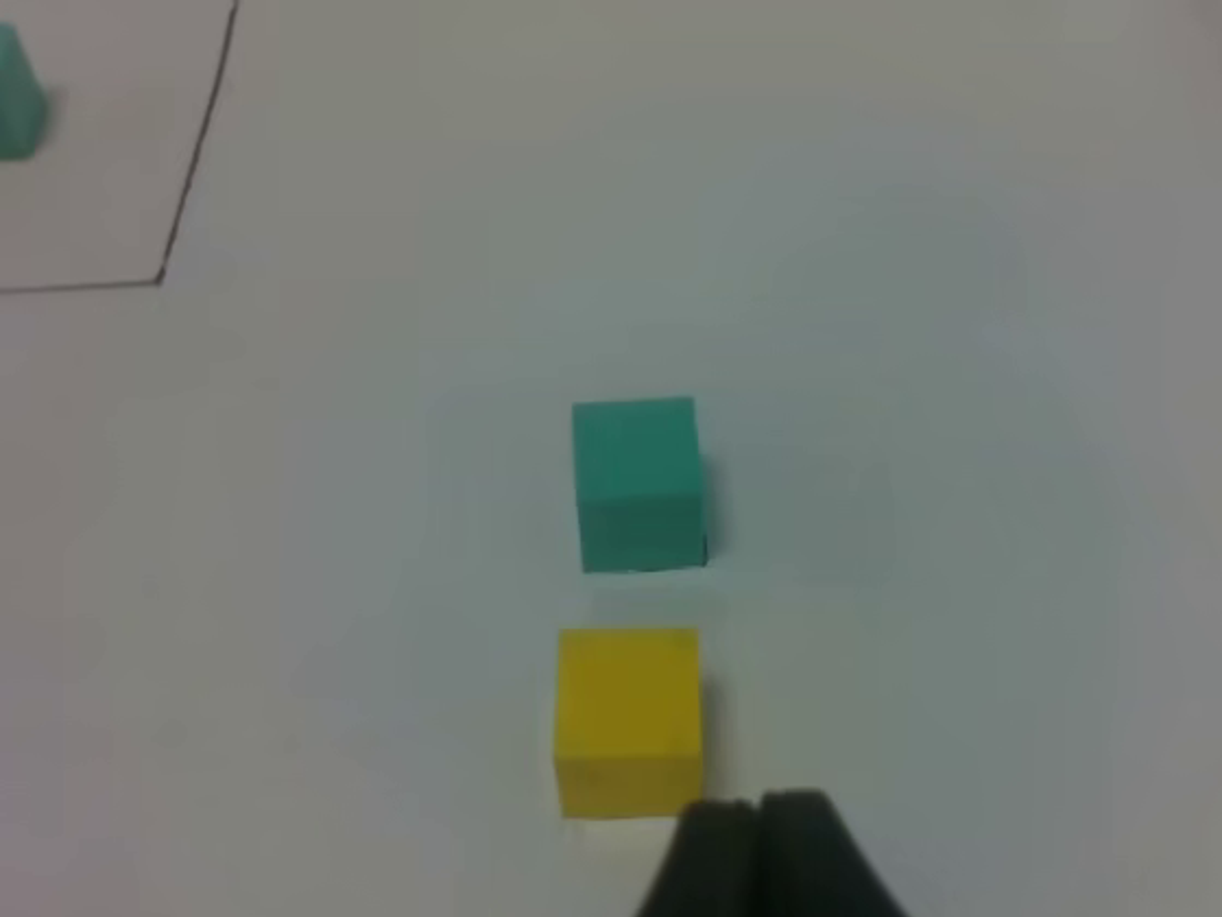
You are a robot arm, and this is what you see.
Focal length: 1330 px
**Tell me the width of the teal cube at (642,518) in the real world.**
~4.0 centimeters

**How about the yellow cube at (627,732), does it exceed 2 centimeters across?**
Yes

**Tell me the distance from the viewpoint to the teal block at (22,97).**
~56.3 centimeters

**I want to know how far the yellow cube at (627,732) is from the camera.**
~36.0 centimeters

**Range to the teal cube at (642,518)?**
~42.0 centimeters

